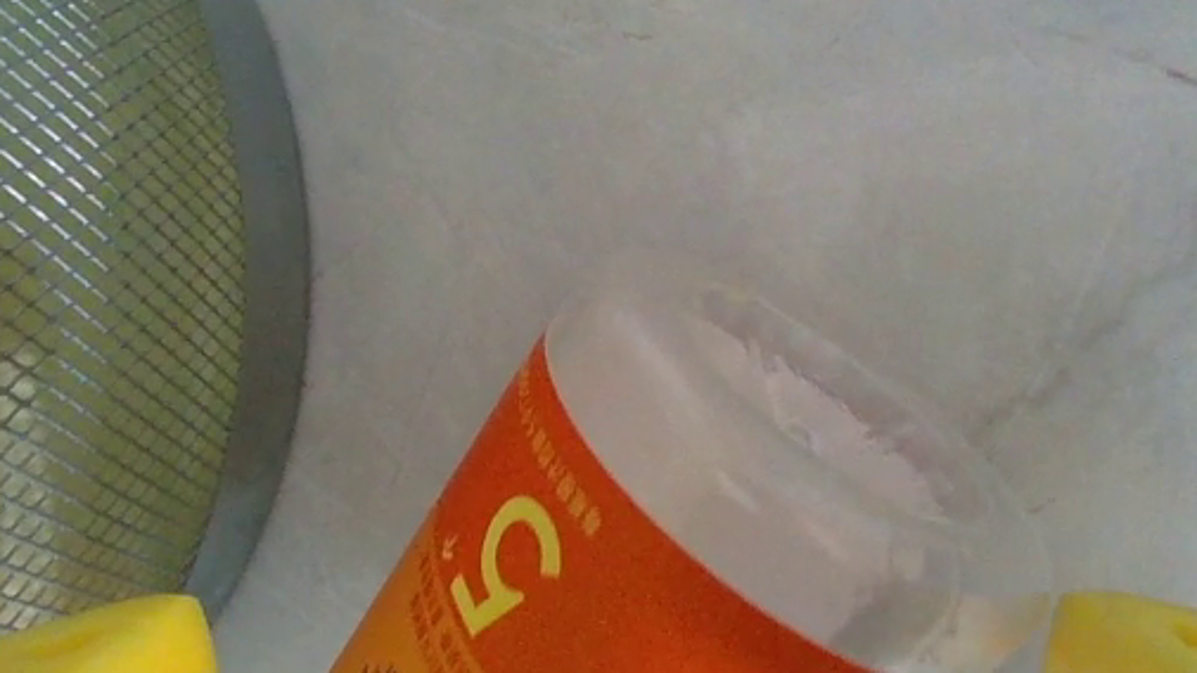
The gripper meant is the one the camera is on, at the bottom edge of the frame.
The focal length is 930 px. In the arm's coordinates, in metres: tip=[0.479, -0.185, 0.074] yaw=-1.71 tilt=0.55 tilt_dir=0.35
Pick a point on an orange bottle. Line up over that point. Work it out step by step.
Orange bottle: pixel (589, 600)
Going straight down, the gripper lands at: (627, 644)
Gap right in the image ≈ -0.001 m
Gap up in the image ≈ 0.007 m
Image right, in the arm's axes = (cos(yaw), sin(yaw)) = (cos(-1.71), sin(-1.71)) = (-0.139, -0.990)
Image up, in the arm's axes = (-sin(yaw), cos(yaw)) = (0.990, -0.139)
Move = gap right * image right + gap up * image up = -0.001 * (-0.139, -0.990) + 0.007 * (0.990, -0.139) = (0.007, 0.000) m
Target = tip + move = (0.479, -0.185) + (0.007, 0.000) = (0.486, -0.185) m
Length of the move = sqrt(0.007^2 + 0.000^2) = 0.007 m
Lined up before the move (within 0.02 m)? 0.007 < 0.02, so yes
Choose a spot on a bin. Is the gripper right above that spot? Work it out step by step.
Bin: pixel (41, 195)
Going straight down, the gripper lands at: (627, 644)
Gap right in the image ≈ -0.070 m
Gap up in the image ≈ 0.047 m
Image right, in the arm's axes = (cos(yaw), sin(yaw)) = (cos(-1.71), sin(-1.71)) = (-0.139, -0.990)
Image up, in the arm's axes = (-sin(yaw), cos(yaw)) = (0.990, -0.139)
Move = gap right * image right + gap up * image up = -0.070 * (-0.139, -0.990) + 0.047 * (0.990, -0.139) = (0.056, 0.063) m
Target = tip + move = (0.479, -0.185) + (0.056, 0.063) = (0.535, -0.122) m
Length of the move = sqrt(0.056^2 + 0.063^2) = 0.084 m
Lined up (within 0.02 m)? 0.084 >= 0.02, so no
